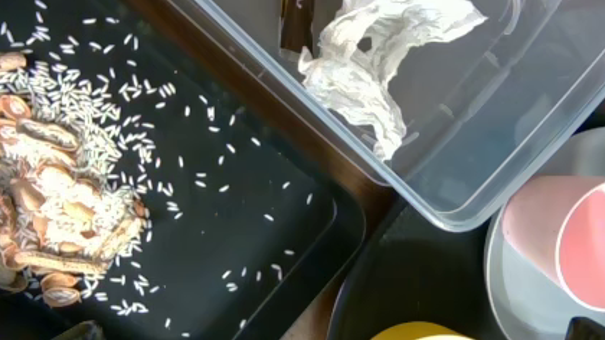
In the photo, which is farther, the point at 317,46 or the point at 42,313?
the point at 42,313

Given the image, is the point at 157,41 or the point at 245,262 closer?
the point at 157,41

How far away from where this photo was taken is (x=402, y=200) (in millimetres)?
306

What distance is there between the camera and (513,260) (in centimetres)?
33.4

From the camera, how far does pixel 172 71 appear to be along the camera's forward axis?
0.291m

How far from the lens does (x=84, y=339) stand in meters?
0.090

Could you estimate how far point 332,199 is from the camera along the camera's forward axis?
31.4 centimetres

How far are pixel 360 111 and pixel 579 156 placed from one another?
0.177 m

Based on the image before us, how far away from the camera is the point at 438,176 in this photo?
0.277m

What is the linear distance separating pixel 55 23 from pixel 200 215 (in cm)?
13.8

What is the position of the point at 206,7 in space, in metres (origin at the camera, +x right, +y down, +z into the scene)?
(-0.039, -0.067, 0.200)

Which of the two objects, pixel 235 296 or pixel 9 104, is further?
pixel 235 296

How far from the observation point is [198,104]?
295mm

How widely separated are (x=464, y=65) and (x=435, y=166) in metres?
0.075

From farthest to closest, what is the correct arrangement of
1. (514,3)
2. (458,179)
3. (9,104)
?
(514,3), (9,104), (458,179)

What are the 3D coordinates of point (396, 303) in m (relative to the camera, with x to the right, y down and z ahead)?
(0.068, 0.095, 0.328)

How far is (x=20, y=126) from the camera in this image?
281 mm

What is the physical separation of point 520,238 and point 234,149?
20.5 cm

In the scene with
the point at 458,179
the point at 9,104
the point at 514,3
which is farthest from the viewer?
the point at 514,3

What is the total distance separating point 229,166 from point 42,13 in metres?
0.135

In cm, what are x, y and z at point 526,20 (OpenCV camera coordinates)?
(15.4, -10.2, 31.0)

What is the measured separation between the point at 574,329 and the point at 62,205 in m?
0.281

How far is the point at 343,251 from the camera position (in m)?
0.308
